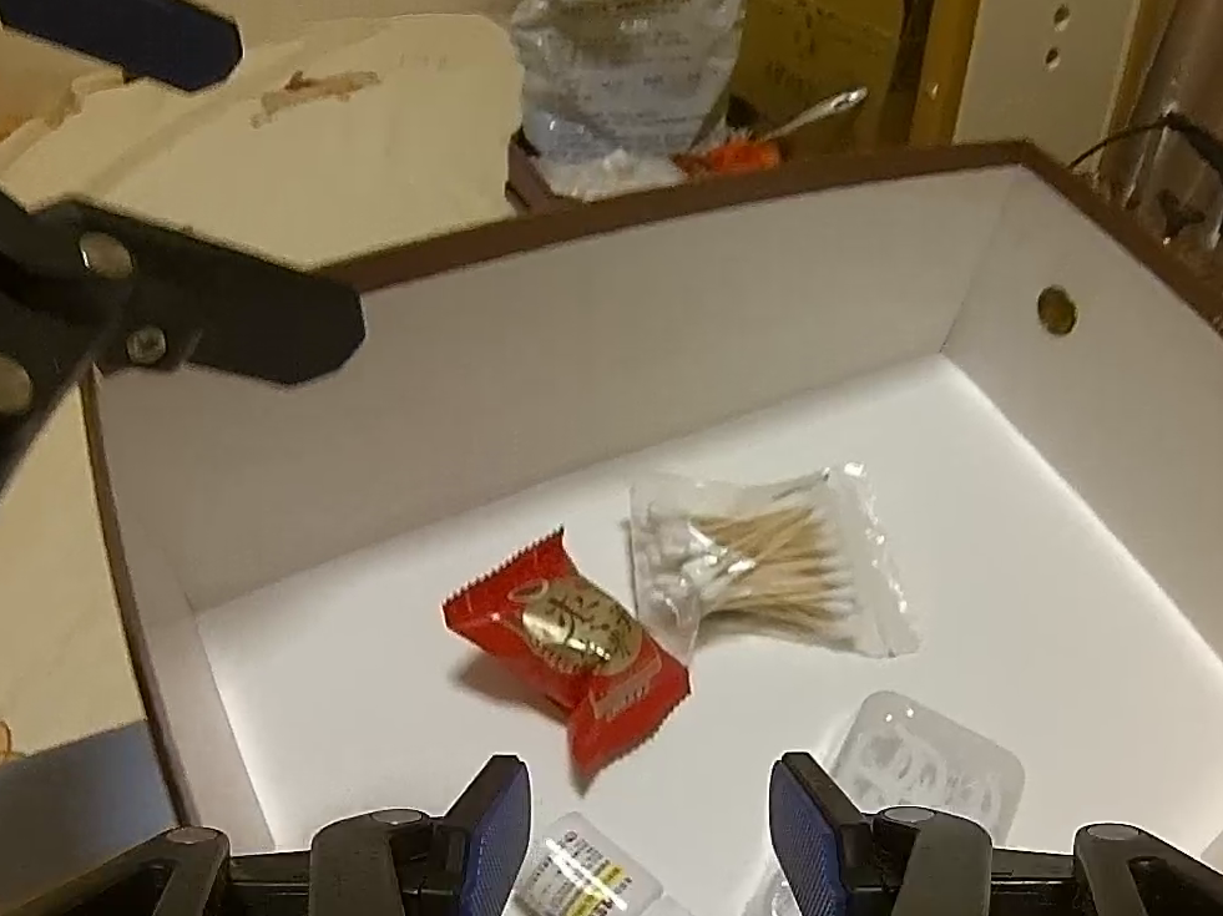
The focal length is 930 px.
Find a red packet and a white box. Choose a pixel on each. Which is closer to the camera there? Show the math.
Red packet: at (534, 613), depth ≈ 26.6 cm
White box: at (1172, 580), depth ≈ 33.5 cm
Comparison: 26.6 < 33.5
Closer: red packet
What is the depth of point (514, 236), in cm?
24.8
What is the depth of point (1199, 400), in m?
0.30
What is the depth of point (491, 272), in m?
0.25
